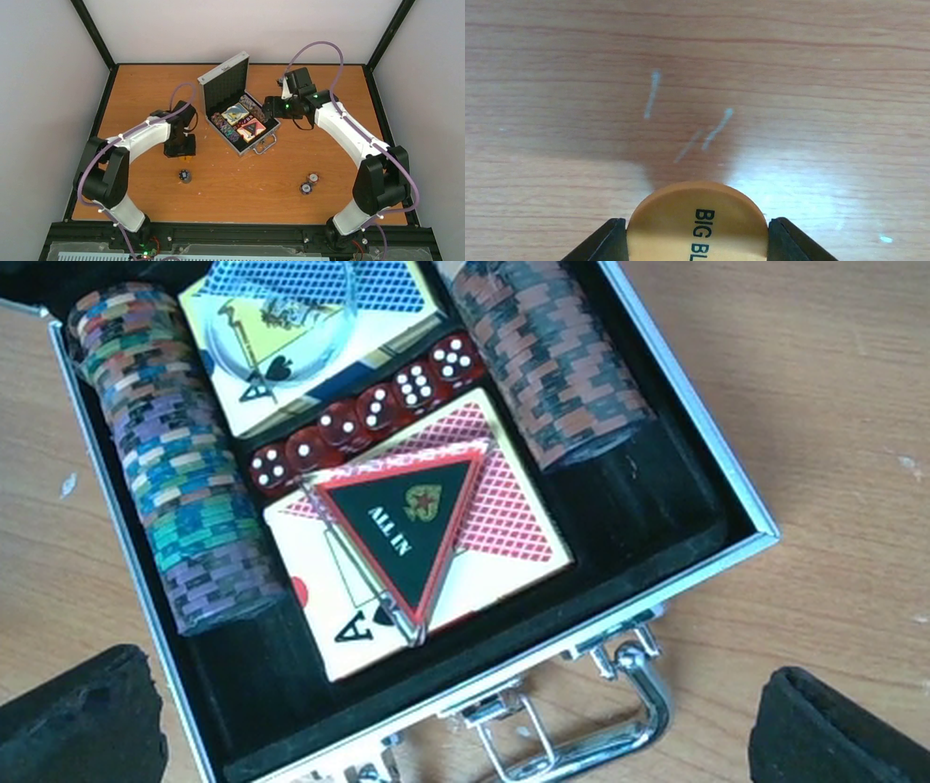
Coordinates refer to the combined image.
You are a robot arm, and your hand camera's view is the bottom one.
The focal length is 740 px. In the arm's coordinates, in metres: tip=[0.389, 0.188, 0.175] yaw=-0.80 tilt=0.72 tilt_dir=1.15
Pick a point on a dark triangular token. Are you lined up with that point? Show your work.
Dark triangular token: pixel (404, 516)
Going straight down, the gripper lands at: (603, 619)
Gap right in the picture: about -0.063 m
Gap up in the picture: about 0.032 m
Picture right, in the arm's axes = (cos(yaw), sin(yaw)) = (cos(-0.80), sin(-0.80)) = (0.697, -0.717)
Picture up, in the arm's axes = (-sin(yaw), cos(yaw)) = (0.717, 0.697)
Move = gap right * picture right + gap up * picture up = -0.063 * (0.697, -0.717) + 0.032 * (0.717, 0.697) = (-0.021, 0.067) m
New position = tip + move = (0.389, 0.188) + (-0.021, 0.067) = (0.368, 0.255) m
Distance to move = sqrt((-0.021)^2 + 0.067^2) = 0.070 m
Lined up (within 0.02 m)? 0.070 >= 0.02, so no
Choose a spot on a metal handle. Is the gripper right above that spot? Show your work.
Metal handle: pixel (573, 757)
Going straight down, the gripper lands at: (603, 619)
Gap right in the picture: about -0.015 m
Gap up in the picture: about -0.045 m
Picture right, in the arm's axes = (cos(yaw), sin(yaw)) = (cos(-0.80), sin(-0.80)) = (0.697, -0.717)
Picture up, in the arm's axes = (-sin(yaw), cos(yaw)) = (0.717, 0.697)
Move = gap right * picture right + gap up * picture up = -0.015 * (0.697, -0.717) + (-0.045) * (0.717, 0.697) = (-0.043, -0.021) m
New position = tip + move = (0.389, 0.188) + (-0.043, -0.021) = (0.346, 0.167) m
Distance to move = sqrt((-0.043)^2 + (-0.021)^2) = 0.048 m
Lined up (within 0.02 m)? 0.048 >= 0.02, so no
